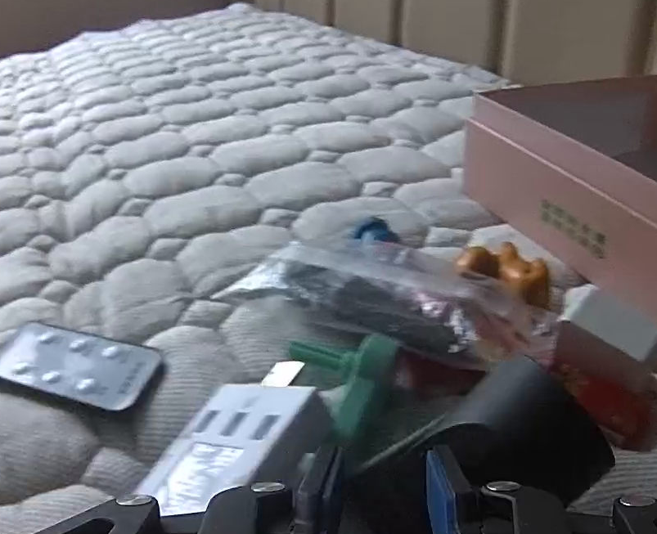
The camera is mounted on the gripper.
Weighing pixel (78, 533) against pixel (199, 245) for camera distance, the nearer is pixel (78, 533).
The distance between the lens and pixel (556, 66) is 55.9 cm.
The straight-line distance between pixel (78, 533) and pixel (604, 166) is 26.9 cm.
